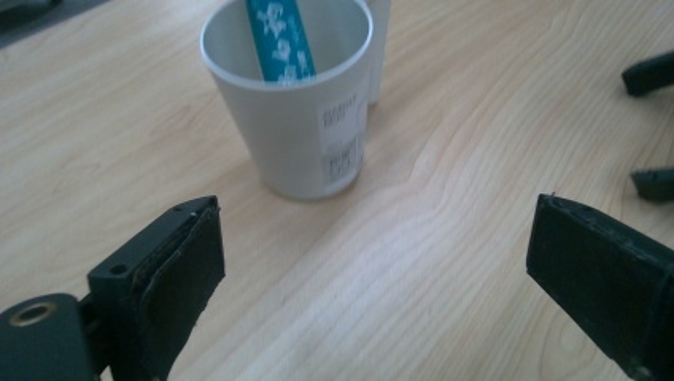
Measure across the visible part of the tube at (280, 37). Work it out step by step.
Actual size ≈ 2.2 cm
Edge pixels: (256, 44), (304, 32)
Apparent size = sqrt((304 - 256)^2 + (44 - 32)^2) = 49 px
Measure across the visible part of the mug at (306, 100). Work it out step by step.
Actual size ≈ 6.3 cm
Edge pixels: (224, 100), (366, 100)
Apparent size = 366 - 224 = 142 px
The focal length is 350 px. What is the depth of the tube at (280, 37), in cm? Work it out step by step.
Distance from the camera = focal length * actual size / apparent size = 350 * 2.2 / 49 = 15.7 cm
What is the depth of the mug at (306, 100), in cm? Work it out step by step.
Distance from the camera = focal length * actual size / apparent size = 350 * 6.3 / 142 = 15.5 cm
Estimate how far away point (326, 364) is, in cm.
16.9
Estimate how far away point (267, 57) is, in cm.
15.7
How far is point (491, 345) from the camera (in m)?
0.172
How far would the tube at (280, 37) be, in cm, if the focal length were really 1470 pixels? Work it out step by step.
Distance from the camera = focal length * actual size / apparent size = 1470 * 2.2 / 49 = 66.0 cm
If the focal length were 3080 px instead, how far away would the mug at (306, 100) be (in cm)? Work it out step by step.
Distance from the camera = focal length * actual size / apparent size = 3080 * 6.3 / 142 = 136.6 cm
